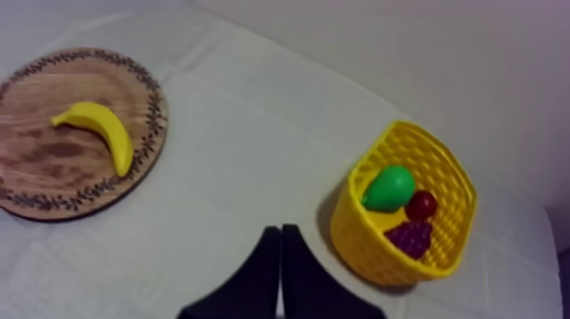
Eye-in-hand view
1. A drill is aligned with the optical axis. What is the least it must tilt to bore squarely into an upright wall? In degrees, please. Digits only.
51
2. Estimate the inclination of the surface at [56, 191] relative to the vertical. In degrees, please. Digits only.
81
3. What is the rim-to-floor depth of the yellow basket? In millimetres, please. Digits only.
102
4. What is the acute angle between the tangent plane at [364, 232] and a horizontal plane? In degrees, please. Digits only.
82
